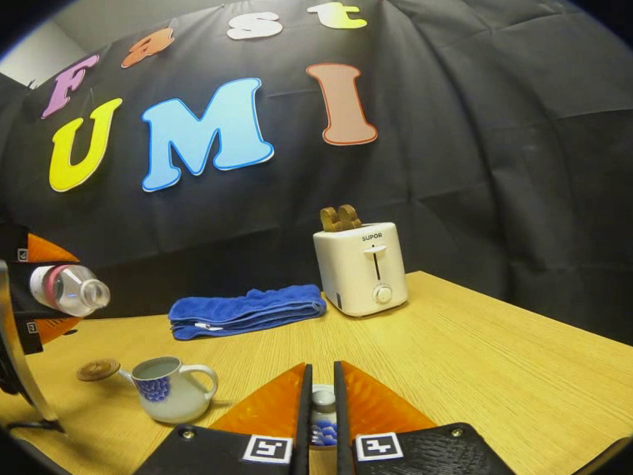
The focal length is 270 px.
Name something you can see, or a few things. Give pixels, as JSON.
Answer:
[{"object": "coaster", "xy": [97, 371]}, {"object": "lid", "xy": [323, 421]}]

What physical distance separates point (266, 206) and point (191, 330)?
36.8 cm

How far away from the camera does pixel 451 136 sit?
2.038ft

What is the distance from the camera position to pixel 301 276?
0.66m

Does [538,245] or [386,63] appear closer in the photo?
[538,245]

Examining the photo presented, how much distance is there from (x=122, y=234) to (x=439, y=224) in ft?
2.83

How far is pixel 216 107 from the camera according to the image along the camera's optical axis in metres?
0.62

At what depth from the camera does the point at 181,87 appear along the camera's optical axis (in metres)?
0.60

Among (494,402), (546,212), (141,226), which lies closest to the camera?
(494,402)

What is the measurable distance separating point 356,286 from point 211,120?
598 millimetres

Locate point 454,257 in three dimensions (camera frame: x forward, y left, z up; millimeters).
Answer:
(649, -372, -58)

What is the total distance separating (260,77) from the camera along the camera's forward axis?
63.8cm

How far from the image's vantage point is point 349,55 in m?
0.68

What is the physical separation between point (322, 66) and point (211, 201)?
572 millimetres

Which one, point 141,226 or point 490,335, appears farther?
point 141,226

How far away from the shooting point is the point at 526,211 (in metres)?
0.48

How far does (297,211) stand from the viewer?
656 millimetres

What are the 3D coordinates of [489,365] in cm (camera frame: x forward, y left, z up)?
(20.3, -18.0, -14.8)
